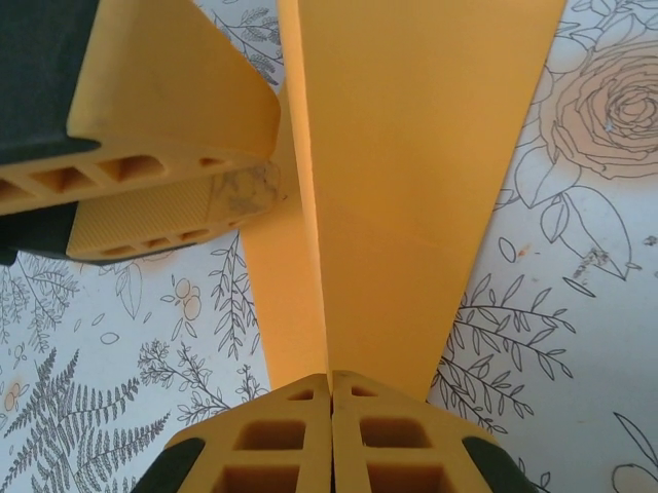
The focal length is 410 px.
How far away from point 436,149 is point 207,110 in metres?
0.059

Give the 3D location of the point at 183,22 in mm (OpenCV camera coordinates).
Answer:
(-25, -39, 70)

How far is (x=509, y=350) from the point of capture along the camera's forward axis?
0.102m

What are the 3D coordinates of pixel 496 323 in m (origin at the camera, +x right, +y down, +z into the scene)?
(0.043, 0.020, 0.105)

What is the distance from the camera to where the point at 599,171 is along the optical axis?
10.3 centimetres

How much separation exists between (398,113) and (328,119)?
0.018m

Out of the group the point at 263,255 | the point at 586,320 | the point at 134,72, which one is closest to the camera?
the point at 134,72

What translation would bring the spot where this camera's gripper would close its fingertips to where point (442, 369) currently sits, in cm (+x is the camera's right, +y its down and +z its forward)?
(3.0, -0.1, 1.5)

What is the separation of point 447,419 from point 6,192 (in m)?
0.090

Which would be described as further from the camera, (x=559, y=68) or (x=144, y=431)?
(x=144, y=431)

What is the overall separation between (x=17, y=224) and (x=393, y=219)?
4.21 inches

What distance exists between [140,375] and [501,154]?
0.154 m

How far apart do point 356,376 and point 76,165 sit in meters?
0.067

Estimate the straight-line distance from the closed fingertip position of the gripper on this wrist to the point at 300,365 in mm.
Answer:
34

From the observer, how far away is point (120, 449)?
0.156 m

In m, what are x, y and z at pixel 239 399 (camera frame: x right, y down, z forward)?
(-0.031, 0.052, 0.137)

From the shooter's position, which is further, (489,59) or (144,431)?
(144,431)

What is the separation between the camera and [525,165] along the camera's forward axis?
0.112m

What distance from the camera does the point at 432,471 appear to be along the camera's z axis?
5.9cm

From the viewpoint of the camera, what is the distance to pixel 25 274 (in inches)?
8.91

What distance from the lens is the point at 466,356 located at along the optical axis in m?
0.107

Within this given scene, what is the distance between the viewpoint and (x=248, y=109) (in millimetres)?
83

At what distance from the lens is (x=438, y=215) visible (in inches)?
4.13

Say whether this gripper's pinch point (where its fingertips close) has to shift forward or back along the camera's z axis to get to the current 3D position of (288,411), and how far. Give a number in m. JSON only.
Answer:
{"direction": "back", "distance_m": 0.020}

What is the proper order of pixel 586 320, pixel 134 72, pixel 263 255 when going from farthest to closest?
pixel 263 255
pixel 586 320
pixel 134 72

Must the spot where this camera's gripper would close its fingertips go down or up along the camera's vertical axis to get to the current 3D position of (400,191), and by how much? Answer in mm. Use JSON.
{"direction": "up", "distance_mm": 48}

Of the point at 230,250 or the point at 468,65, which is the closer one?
the point at 468,65
